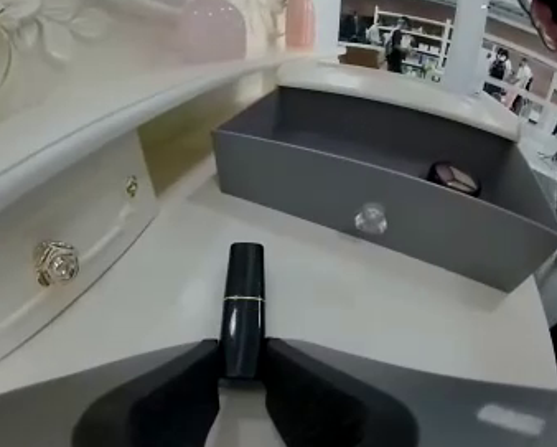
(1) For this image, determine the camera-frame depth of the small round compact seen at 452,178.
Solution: It's roughly 20.2 centimetres from the lens.
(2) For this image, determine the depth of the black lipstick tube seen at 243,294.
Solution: It's roughly 11.8 centimetres from the lens.
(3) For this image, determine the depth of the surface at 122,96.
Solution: It's roughly 12.4 centimetres from the lens.
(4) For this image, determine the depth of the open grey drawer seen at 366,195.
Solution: It's roughly 15.1 centimetres from the lens.
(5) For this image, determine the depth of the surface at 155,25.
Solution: It's roughly 20.2 centimetres from the lens.
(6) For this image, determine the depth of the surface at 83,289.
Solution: It's roughly 11.6 centimetres from the lens.
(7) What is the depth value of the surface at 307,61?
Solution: Around 31.4 centimetres.
